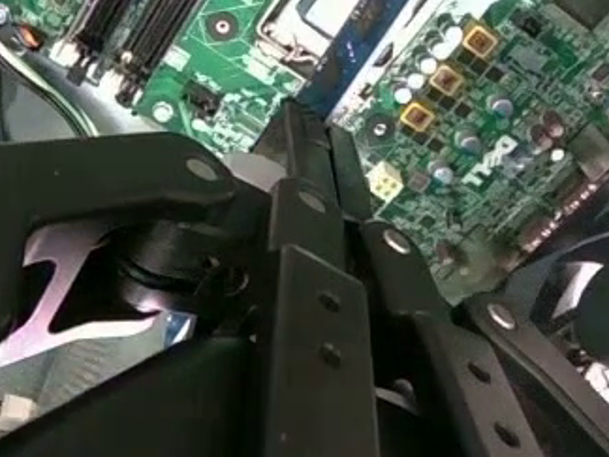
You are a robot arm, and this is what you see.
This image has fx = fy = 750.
The picture puts the spot at x=468, y=335 at a depth of 106 mm.
The depth of the spot at x=286, y=160 is 145 mm.
The z-distance from the camera to the spot at x=14, y=232 is 82 mm.
